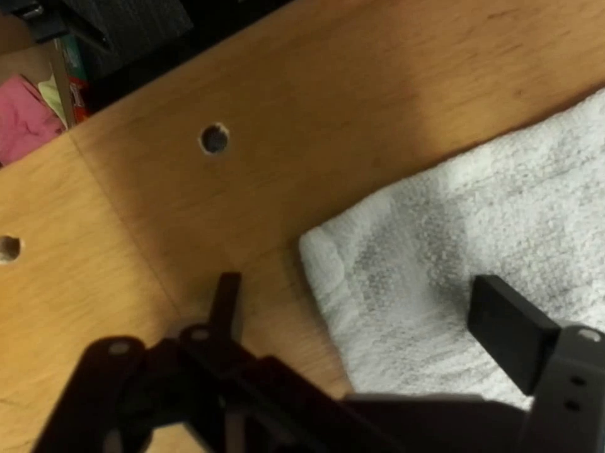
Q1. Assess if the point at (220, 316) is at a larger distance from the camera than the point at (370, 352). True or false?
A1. False

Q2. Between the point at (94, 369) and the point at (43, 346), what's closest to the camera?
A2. The point at (94, 369)

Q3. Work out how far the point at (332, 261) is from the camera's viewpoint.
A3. 0.158 m

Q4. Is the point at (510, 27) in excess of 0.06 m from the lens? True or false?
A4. True

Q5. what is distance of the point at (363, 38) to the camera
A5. 0.150 m

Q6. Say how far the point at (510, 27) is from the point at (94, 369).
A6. 0.157 m

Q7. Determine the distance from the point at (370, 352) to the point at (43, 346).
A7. 0.117 m

